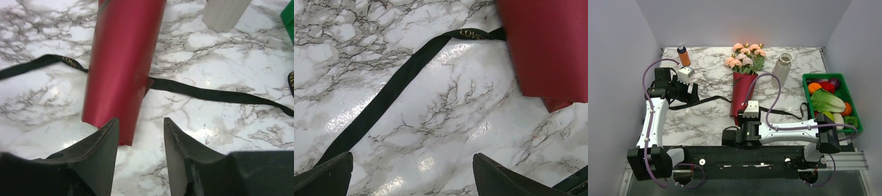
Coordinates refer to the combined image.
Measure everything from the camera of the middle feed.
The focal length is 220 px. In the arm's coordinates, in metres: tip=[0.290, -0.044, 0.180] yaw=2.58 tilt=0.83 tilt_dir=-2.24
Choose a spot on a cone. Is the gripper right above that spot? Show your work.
Cone: at (551, 45)
Going straight down, the gripper lands at: (403, 138)
Error right in the image: about 0.169 m
Error up in the image: about 0.112 m
Image right, in the arm's axes = (cos(yaw), sin(yaw)) = (cos(2.58), sin(2.58)) = (-0.846, 0.533)
Image up, in the arm's axes = (-sin(yaw), cos(yaw)) = (-0.533, -0.846)
Move = error right * image right + error up * image up = 0.169 * (-0.846, 0.533) + 0.112 * (-0.533, -0.846) = (-0.203, -0.005) m
Goal = tip + move = (0.290, -0.044) + (-0.203, -0.005) = (0.087, -0.049) m
Distance to move = sqrt((-0.203)^2 + (-0.005)^2) = 0.203 m
Lined up (within 0.02 m)? 0.203 >= 0.02, so no
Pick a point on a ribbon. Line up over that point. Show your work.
Ribbon: at (386, 95)
Going straight down, the gripper lands at: (403, 138)
Error right in the image: about -0.024 m
Error up in the image: about 0.061 m
Image right, in the arm's axes = (cos(yaw), sin(yaw)) = (cos(2.58), sin(2.58)) = (-0.846, 0.533)
Image up, in the arm's axes = (-sin(yaw), cos(yaw)) = (-0.533, -0.846)
Move = error right * image right + error up * image up = -0.024 * (-0.846, 0.533) + 0.061 * (-0.533, -0.846) = (-0.012, -0.064) m
Goal = tip + move = (0.290, -0.044) + (-0.012, -0.064) = (0.278, -0.108) m
Distance to move = sqrt((-0.012)^2 + (-0.064)^2) = 0.065 m
Lined up before the move (within 0.02 m)? 0.065 >= 0.02, so no
